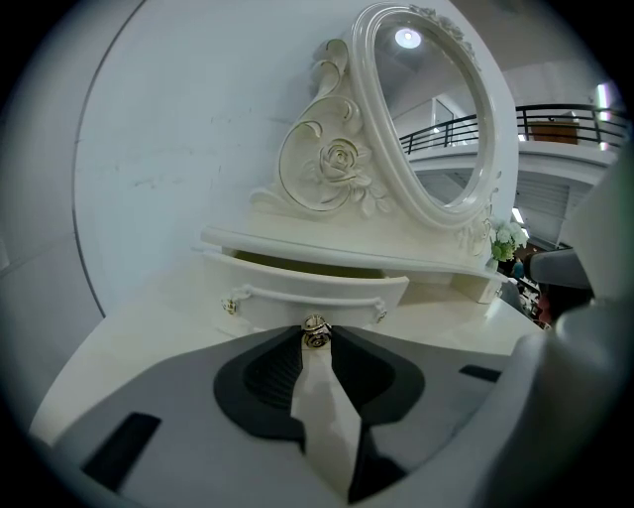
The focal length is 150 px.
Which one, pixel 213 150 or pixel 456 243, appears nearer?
pixel 213 150

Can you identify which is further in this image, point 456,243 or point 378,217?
point 456,243

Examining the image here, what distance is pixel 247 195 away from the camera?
0.756 ft

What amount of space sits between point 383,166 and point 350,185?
0.067 metres

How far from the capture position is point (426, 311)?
226mm

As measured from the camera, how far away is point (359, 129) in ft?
0.602

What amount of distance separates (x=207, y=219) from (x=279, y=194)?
0.149 metres

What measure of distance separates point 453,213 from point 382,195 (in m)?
0.201

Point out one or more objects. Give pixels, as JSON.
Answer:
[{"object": "small gilt knob", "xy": [315, 331]}]

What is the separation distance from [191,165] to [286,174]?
0.183 m

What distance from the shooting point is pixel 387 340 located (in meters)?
0.069

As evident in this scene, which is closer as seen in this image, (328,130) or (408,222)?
(328,130)

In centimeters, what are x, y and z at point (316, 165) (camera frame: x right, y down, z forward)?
(0.0, -12.3, 18.9)

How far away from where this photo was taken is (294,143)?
0.175 meters

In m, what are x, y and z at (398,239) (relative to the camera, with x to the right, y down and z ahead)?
(0.160, -0.029, 0.271)

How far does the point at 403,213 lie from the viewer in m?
0.253

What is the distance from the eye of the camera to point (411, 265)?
13.7 cm

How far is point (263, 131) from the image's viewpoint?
20.1 cm
